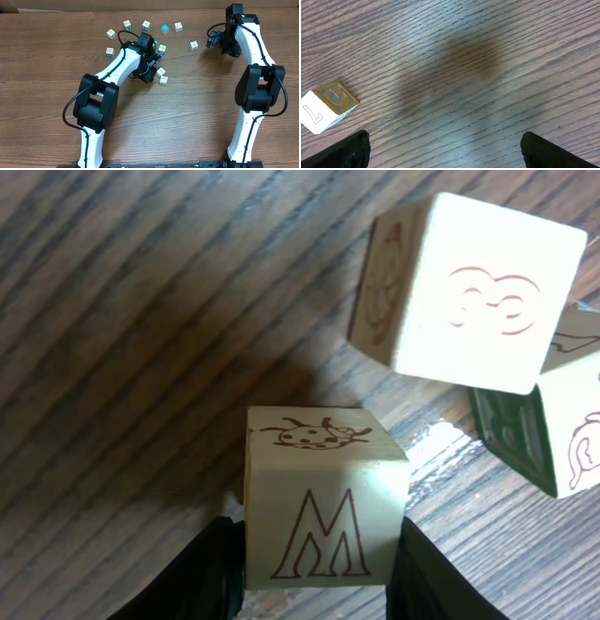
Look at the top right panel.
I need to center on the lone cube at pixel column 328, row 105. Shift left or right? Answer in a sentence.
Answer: Relative to the gripper, the lone cube at pixel column 328, row 105 is on the left.
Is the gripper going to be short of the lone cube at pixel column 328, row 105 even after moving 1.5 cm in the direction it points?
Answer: Yes.
